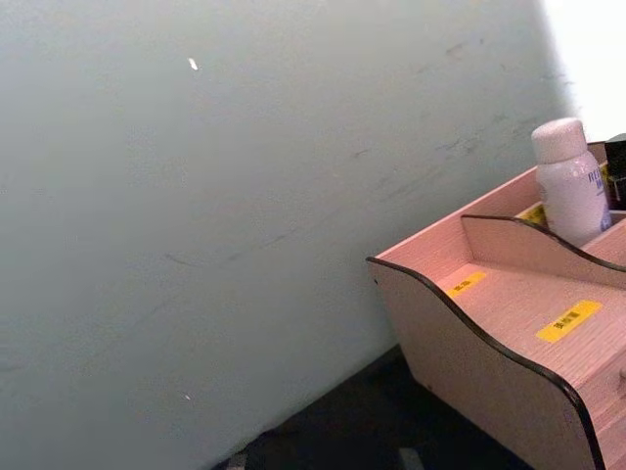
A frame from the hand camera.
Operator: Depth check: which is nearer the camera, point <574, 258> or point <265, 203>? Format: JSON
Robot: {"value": "point <574, 258>"}
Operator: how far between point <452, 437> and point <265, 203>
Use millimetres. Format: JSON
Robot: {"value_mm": 320}
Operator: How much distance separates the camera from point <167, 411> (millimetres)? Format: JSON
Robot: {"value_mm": 439}
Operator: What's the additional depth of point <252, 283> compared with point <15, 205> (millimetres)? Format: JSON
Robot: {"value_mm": 92}
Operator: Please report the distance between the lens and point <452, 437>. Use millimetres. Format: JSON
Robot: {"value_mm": 397}
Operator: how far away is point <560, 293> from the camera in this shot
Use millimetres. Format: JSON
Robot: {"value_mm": 372}
